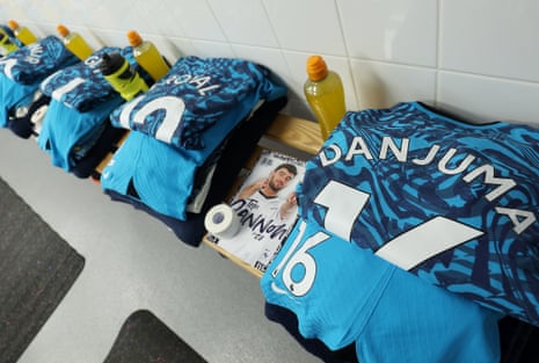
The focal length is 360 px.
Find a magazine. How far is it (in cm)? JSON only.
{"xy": [264, 209], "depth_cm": 70.3}
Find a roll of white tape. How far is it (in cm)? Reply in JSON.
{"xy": [221, 222], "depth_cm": 67.7}
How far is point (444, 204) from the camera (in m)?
0.44
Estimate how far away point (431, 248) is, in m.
0.43
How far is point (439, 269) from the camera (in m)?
0.42
